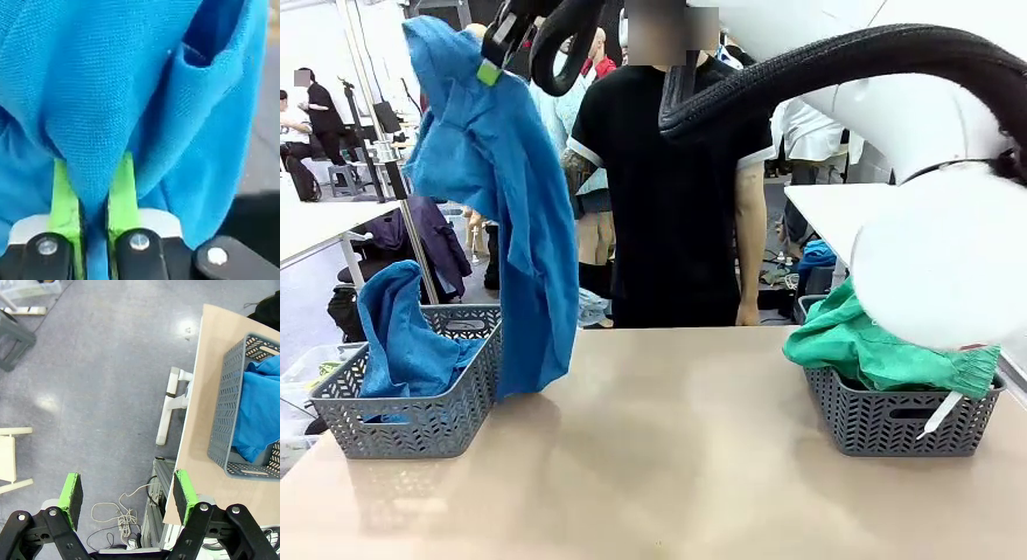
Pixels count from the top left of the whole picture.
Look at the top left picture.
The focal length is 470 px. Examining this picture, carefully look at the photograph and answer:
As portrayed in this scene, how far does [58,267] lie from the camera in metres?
0.097

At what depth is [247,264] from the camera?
0.098 m

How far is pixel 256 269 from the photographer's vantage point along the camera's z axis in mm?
96

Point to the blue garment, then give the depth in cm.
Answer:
(95,13), 10.8 cm

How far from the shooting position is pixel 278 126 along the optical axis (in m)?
2.102

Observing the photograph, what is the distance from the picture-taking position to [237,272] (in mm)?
96

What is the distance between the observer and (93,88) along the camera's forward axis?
0.375 ft

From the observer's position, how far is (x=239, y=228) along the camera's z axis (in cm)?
77.8

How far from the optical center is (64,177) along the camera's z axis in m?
0.127
